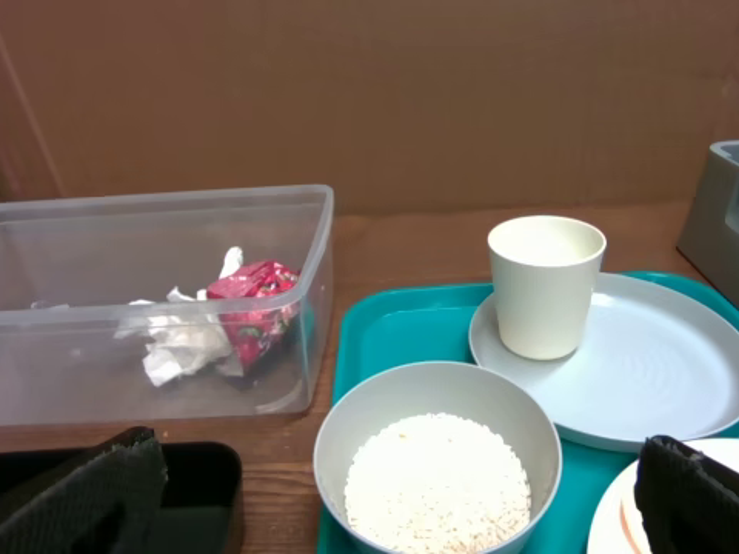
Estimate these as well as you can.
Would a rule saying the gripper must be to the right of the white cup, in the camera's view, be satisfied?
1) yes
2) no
2
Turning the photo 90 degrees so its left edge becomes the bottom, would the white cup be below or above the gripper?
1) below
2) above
2
